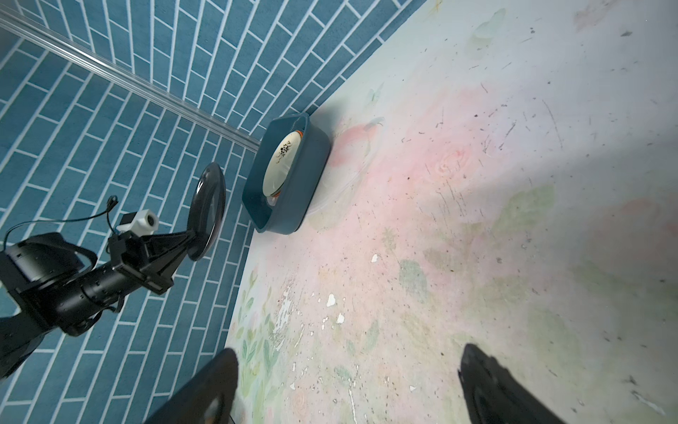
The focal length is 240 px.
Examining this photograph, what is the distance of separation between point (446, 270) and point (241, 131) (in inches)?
33.14

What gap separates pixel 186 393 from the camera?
73 millimetres

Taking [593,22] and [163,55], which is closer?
[593,22]

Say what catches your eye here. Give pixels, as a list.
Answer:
- cream plate [283, 162]
- black plate [207, 213]

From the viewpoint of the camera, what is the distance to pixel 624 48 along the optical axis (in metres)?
0.177

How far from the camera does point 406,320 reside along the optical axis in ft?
0.829

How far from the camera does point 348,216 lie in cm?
38.8

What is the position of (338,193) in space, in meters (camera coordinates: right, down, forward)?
(-0.009, -0.047, 0.433)

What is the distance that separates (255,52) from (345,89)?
0.230 meters

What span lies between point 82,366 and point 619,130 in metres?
0.959

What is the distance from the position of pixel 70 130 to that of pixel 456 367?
93.7cm

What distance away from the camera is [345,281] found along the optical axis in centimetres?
34.8

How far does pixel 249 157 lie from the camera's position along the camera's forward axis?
87.8 cm

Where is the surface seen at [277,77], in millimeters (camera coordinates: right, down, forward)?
(-173, -349, 615)

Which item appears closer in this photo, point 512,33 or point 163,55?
point 512,33

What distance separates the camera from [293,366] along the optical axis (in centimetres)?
38.5

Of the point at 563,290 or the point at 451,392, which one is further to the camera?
the point at 451,392

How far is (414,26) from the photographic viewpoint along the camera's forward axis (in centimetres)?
40.4
